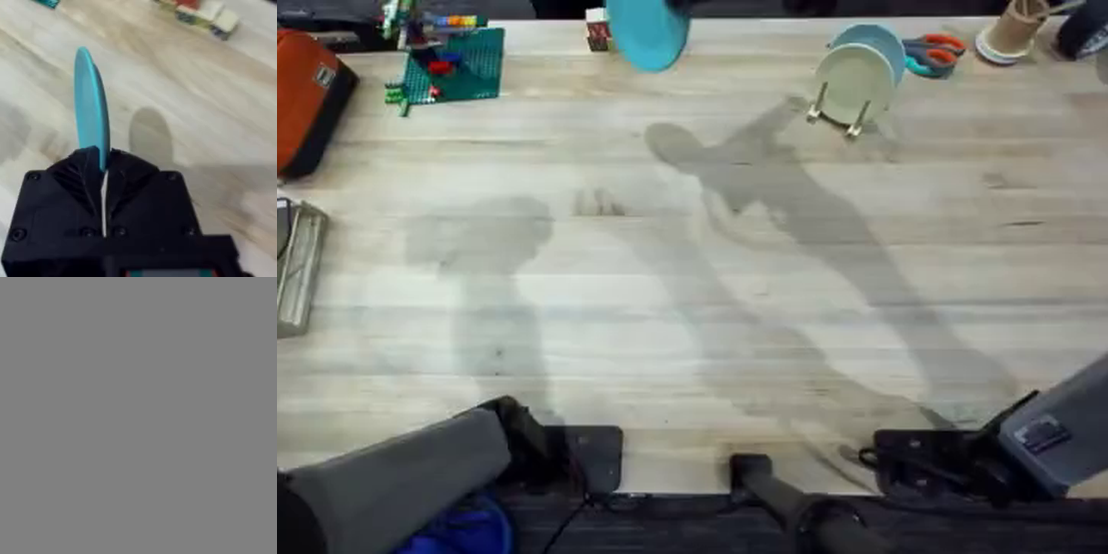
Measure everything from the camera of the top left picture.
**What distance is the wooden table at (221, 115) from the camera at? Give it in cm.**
44.8cm.

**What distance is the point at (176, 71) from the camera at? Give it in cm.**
46.7cm.

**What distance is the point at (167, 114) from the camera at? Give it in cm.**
45.9cm.

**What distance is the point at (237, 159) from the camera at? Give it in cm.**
43.7cm.

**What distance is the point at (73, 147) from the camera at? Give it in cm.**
47.1cm.

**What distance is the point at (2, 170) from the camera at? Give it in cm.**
48.4cm.

